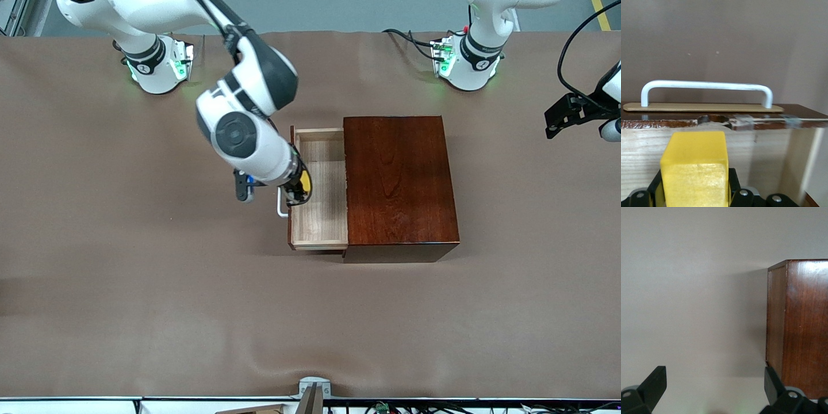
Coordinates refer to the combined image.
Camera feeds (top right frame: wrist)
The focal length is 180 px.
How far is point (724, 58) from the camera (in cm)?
35.4
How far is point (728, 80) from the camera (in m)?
0.37
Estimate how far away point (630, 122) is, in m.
0.17
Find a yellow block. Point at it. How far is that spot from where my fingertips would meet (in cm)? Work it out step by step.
Where the fingertips would meet: at (696, 176), depth ≈ 16.4 cm
Yellow block: at (694, 170), depth ≈ 13.1 cm
Ahead = object depth - fingertip depth = 13.1 - 16.4 = -3.3 cm
Right of the fingertips ≈ 0.0 cm
Down from the fingertips ≈ -1.7 cm
Straight-line distance = √(ahead² + right² + down²) = √((-3.3)² + 0.0² + (-1.7)²) = 3.7 cm
